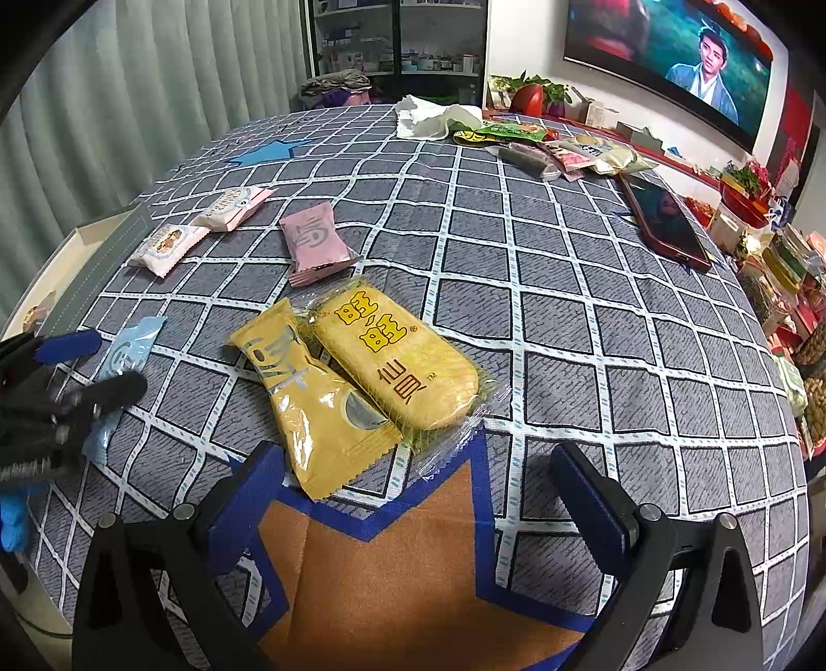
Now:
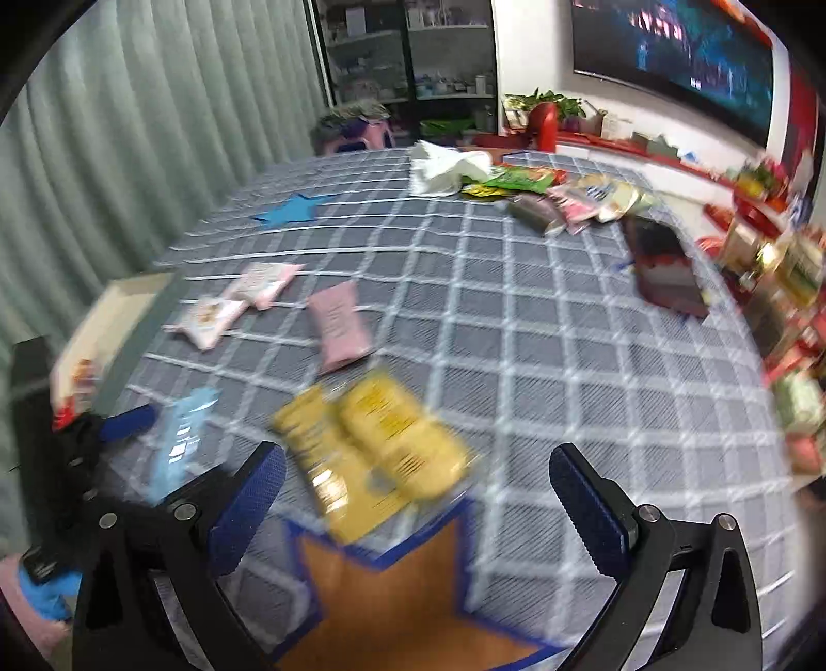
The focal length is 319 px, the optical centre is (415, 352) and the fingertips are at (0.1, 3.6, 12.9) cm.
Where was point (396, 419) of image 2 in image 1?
[385, 330]
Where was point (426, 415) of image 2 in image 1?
[424, 325]
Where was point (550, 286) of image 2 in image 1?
[553, 218]
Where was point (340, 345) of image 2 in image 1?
[316, 253]
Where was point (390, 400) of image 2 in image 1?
[376, 309]
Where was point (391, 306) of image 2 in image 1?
[377, 223]
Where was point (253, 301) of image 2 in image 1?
[217, 225]
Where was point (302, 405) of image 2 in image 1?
[266, 319]
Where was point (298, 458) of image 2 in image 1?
[256, 385]
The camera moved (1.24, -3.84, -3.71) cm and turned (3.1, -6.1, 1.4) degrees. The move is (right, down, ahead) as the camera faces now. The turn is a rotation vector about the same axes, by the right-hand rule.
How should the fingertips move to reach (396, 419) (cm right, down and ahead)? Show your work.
In image 1: (385, 330)
Lens distortion: small
Without the rotation = (385, 330) rotated by (-3.1, 6.1, -1.4) degrees = (419, 348)
Disparity in y = 348 − 419 = -71 px
Pixels from centre = 348 − 352 = -4 px
Depth = (focal length × move down − pixels from centre × move ahead) ÷ disparity = (319 × (-3.84) − (-4) × (-3.71)) ÷ (-71) = (-1224.96 − 14.84) ÷ (-71) = -1239.8 ÷ (-71) = 17.5 cm
Right of the camera = (x − centre x) × depth ÷ focal length = (396 − 415) × 17.5 ÷ 319 = -1.0 cm
Down from the camera = (y − centre y) × depth ÷ focal length = (419 − 352) × 17.5 ÷ 319 = 3.7 cm
Offset = (right, down, depth) − fingertips = (-1.0, 3.7, 17.5) − (0.1, 3.6, 12.9) = (-1.1, 0.1, 4.6) cm
If I closed now, would that point be between the fingertips? no
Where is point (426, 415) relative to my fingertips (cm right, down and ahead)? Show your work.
In image 1: (424, 325)
Lens distortion: small
Without the rotation = (424, 325) rotated by (-3.1, 6.1, -1.4) degrees = (458, 342)
Disparity in y = 342 − 415 = -73 px
Pixels from centre = 342 − 352 = -10 px
Depth = (focal length × move down − pixels from centre × move ahead) ÷ disparity = (319 × (-3.84) − (-10) × (-3.71)) ÷ (-73) = (-1224.96 − 37.1) ÷ (-73) = -1262.06 ÷ (-73) = 17.3 cm
Right of the camera = (x − centre x) × depth ÷ focal length = (426 − 415) × 17.3 ÷ 319 = 0.6 cm
Down from the camera = (y − centre y) × depth ÷ focal length = (415 − 352) × 17.3 ÷ 319 = 3.4 cm
Offset = (right, down, depth) − fingertips = (0.6, 3.4, 17.3) − (0.1, 3.6, 12.9) = (0.5, -0.2, 4.4) cm
If I closed now, would that point be between the fingertips? no
